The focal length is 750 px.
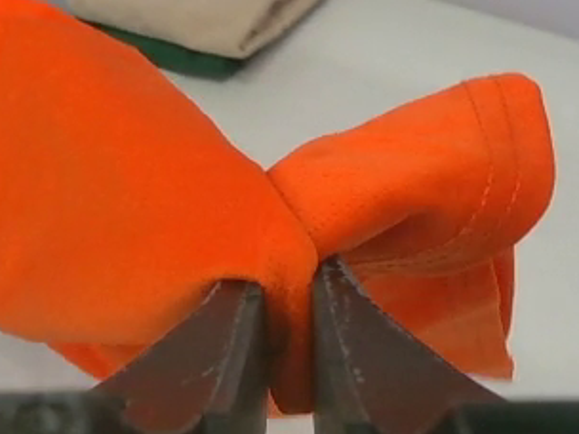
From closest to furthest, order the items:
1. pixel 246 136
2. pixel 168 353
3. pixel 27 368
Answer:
pixel 168 353 < pixel 27 368 < pixel 246 136

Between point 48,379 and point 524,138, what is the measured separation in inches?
21.56

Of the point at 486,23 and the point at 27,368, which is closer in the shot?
the point at 27,368

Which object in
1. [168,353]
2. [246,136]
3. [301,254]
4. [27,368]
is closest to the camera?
[168,353]

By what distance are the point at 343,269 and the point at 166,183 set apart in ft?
0.124

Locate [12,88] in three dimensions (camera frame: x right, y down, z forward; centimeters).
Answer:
(-5.7, -2.6, 15.1)

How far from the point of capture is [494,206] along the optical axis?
14.0cm

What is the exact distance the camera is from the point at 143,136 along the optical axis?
0.475 ft

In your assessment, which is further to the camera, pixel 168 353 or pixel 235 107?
pixel 235 107

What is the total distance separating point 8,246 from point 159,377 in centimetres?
8.4

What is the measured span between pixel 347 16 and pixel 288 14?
0.259 ft

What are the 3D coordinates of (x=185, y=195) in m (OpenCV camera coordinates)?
(-0.019, -0.004, 0.138)

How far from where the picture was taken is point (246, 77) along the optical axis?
83.9 cm

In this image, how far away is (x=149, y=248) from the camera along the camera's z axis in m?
0.139

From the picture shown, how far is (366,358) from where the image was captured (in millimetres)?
89

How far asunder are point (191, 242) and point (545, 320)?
1.654ft

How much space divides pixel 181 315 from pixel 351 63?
2.380 feet

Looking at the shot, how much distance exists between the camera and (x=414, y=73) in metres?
0.805

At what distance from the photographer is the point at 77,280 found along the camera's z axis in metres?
0.149

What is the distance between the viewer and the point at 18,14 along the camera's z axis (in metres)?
0.152

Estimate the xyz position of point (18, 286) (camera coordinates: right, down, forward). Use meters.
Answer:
(-0.056, 0.014, 0.154)

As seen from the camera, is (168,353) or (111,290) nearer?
(168,353)

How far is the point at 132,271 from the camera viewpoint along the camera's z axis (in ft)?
0.464
